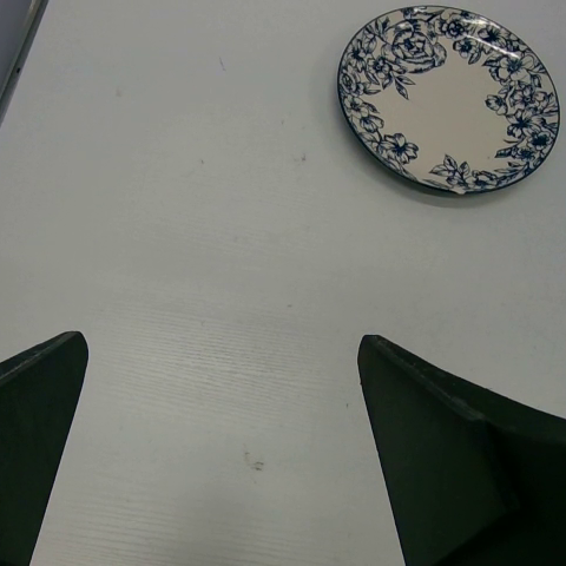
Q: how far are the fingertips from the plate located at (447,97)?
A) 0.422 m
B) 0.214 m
A)
